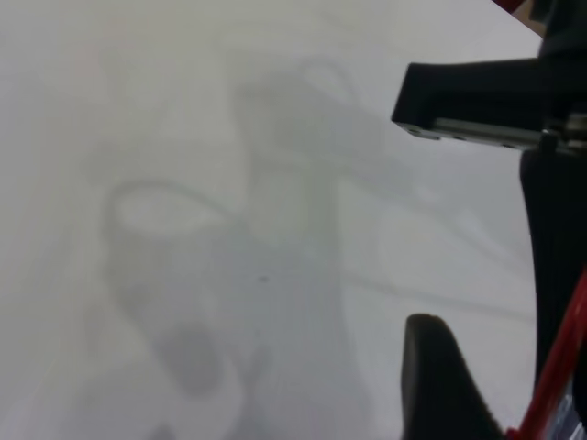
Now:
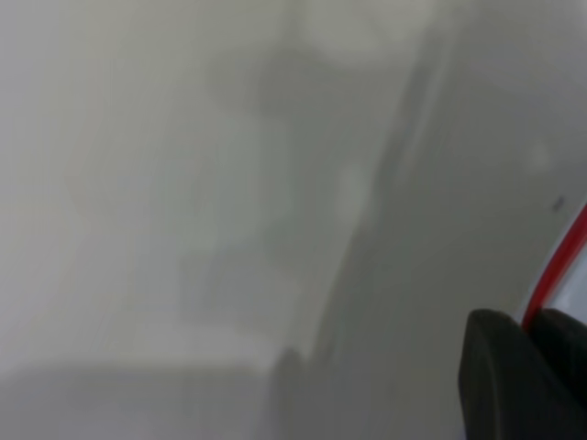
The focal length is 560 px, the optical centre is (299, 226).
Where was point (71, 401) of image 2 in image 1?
out of view
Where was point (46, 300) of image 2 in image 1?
out of view
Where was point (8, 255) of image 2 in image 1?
out of view
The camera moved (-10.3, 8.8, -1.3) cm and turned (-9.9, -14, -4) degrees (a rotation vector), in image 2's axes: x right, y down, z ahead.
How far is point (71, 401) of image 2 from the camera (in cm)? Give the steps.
Match in image 1: out of view, so can't triangulate
Depth ≈ 19.1 cm
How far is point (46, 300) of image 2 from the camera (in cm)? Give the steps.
Match in image 1: out of view, so can't triangulate
Depth ≈ 19.7 cm
